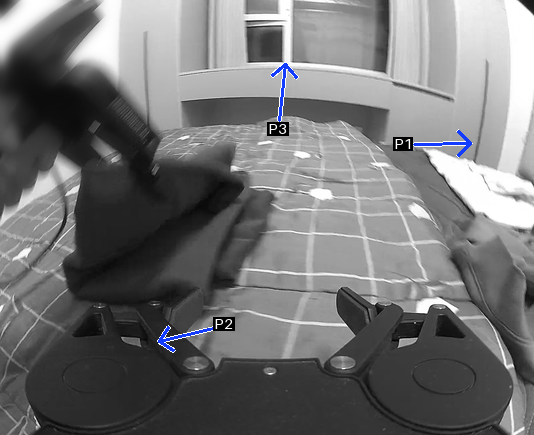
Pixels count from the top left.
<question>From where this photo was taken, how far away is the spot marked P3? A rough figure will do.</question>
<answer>Approximately 1.8 m</answer>
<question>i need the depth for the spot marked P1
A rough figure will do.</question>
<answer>Approximately 1.3 m</answer>
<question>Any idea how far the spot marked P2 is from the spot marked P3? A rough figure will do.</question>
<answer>Approximately 2.2 m</answer>
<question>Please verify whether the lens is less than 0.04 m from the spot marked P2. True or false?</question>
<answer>False</answer>
